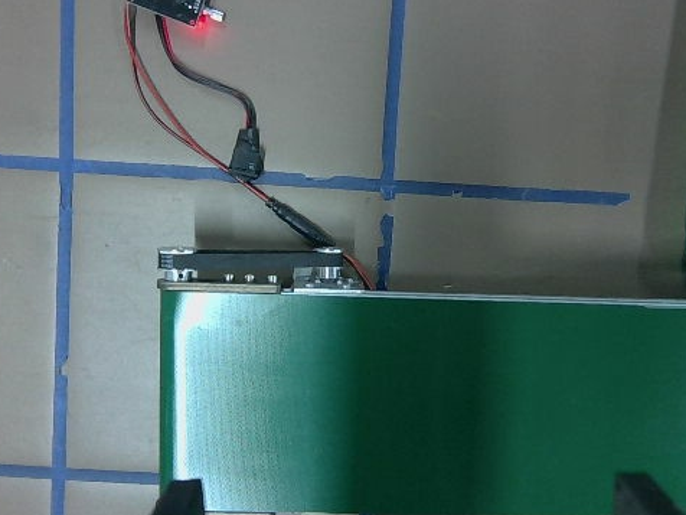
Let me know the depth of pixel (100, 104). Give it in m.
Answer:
0.493 m.
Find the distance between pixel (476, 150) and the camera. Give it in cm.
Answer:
50.1 cm.
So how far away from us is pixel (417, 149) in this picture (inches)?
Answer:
19.7 in.
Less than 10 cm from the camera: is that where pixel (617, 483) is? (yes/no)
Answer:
No.
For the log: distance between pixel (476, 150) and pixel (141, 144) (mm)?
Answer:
249 mm.
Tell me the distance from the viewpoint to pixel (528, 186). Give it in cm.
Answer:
50.5 cm.
